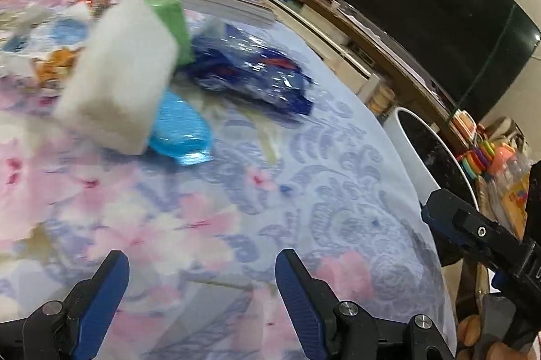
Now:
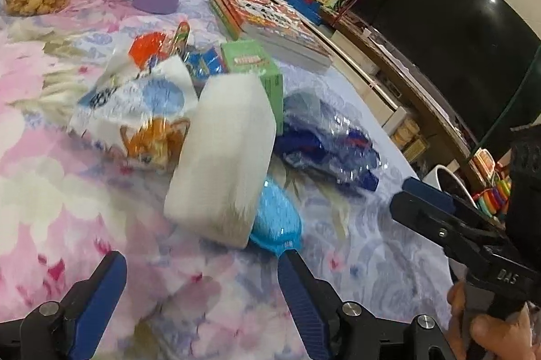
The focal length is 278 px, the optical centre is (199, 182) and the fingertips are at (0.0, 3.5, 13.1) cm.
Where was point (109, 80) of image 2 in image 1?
[29, 30]
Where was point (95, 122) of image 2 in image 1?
[13, 60]
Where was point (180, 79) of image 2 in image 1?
[84, 17]
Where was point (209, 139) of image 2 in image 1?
[92, 49]
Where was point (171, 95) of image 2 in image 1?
[77, 30]
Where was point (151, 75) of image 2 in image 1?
[59, 17]
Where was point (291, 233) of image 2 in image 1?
[196, 141]
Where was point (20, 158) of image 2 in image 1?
out of view
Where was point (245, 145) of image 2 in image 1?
[126, 49]
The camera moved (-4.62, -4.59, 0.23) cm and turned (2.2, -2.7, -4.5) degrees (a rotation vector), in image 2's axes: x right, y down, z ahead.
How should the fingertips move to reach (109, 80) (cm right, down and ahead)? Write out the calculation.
Match in image 1: (29, 30)
Lens distortion: too large to triangulate
Estimated depth ≈ 13.8 cm
Right of the camera ≈ -4.9 cm
Down from the camera ≈ -5.6 cm
From the fingertips = (right, down, depth) − fingertips = (-4.9, -5.6, 13.8) − (0.0, 3.5, 13.1) = (-4.9, -9.1, 0.7) cm
Between the fingers? no
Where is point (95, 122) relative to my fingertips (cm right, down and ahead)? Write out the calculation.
Match in image 1: (13, 60)
Lens distortion: too large to triangulate
Estimated depth ≈ 13.5 cm
Right of the camera ≈ -5.4 cm
Down from the camera ≈ -3.2 cm
From the fingertips = (right, down, depth) − fingertips = (-5.4, -3.2, 13.5) − (0.0, 3.5, 13.1) = (-5.4, -6.7, 0.4) cm
Between the fingers? no
